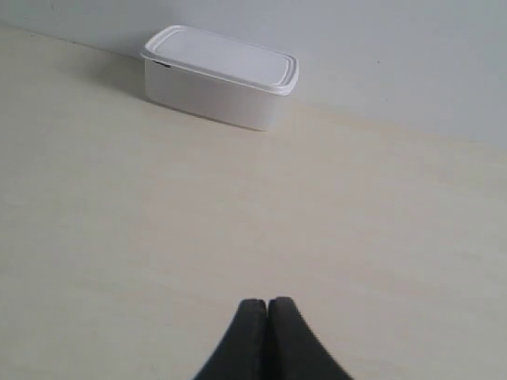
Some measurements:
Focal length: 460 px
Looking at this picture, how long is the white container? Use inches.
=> Roughly 6.9 in at its longest.
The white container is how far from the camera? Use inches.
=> Roughly 21.0 in.
